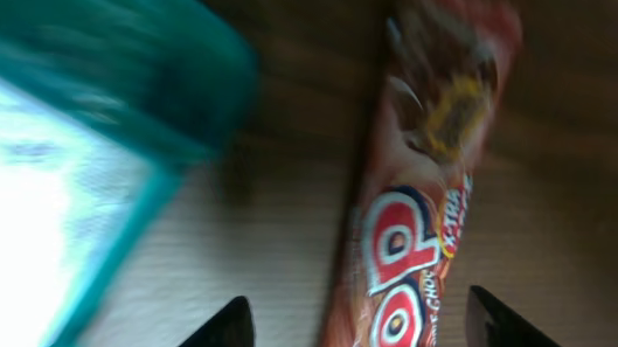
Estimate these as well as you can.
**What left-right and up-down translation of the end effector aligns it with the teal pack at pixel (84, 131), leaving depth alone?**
3.2 in left, 1.5 in up.

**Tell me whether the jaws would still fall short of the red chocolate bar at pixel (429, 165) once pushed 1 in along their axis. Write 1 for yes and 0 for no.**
1

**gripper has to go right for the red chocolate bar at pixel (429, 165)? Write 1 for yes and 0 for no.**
1

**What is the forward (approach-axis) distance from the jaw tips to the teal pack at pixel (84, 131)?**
1.5 in.

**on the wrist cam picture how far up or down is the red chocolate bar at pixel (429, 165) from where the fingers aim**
1.0 in up.

